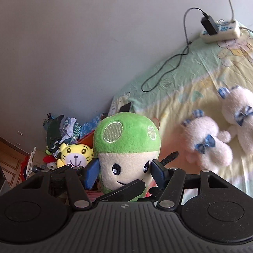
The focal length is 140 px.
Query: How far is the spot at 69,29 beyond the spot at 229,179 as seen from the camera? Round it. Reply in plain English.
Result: It's 13 inches deeper.
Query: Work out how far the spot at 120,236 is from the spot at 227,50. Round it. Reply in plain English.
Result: Estimated: 21 inches.
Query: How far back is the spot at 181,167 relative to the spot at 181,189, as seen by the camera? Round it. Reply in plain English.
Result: My estimate is 9 inches.
